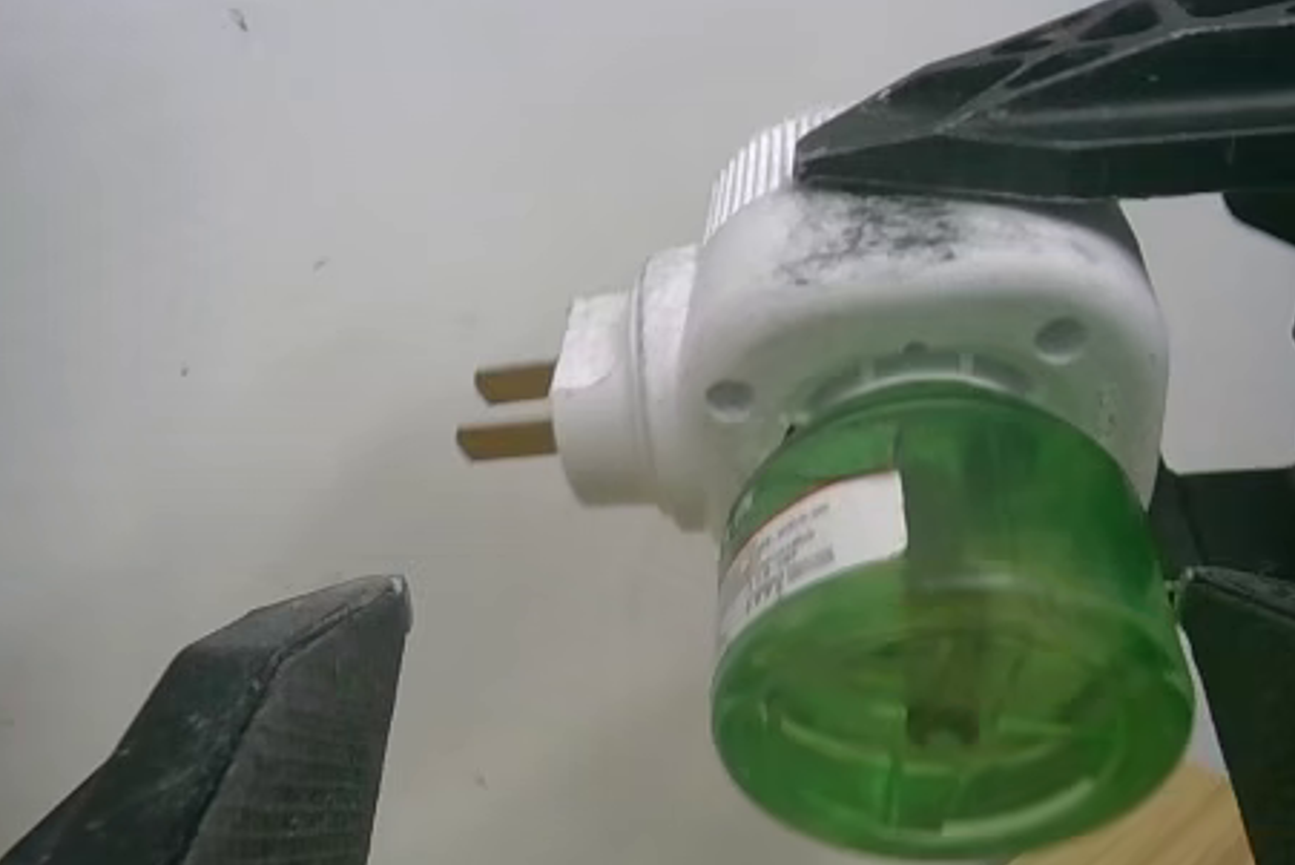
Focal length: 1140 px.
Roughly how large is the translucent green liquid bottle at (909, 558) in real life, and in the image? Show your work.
Actual size ≈ 4.6 cm
Edge pixels: (864, 398), (994, 854)
Size in pixels = √((994 − 864)² + (854 − 398)²) = 474 px
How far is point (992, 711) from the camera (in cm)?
10.0
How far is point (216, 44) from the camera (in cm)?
18.6
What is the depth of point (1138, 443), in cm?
11.8
